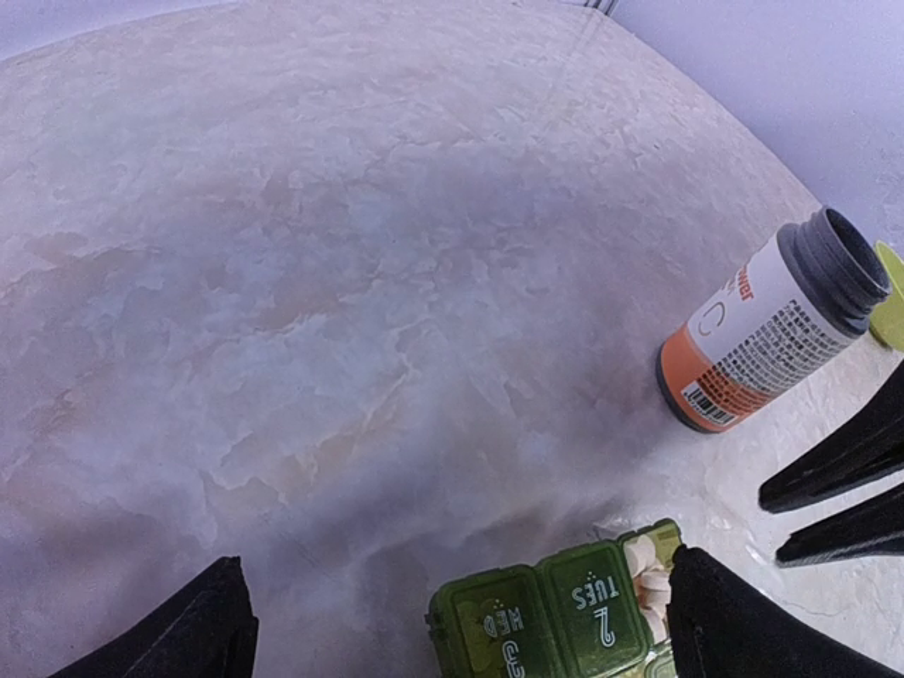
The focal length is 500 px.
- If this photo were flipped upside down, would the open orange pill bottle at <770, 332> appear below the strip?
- yes
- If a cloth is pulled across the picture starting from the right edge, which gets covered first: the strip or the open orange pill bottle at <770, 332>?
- the open orange pill bottle
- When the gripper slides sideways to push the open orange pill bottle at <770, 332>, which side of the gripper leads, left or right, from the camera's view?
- right
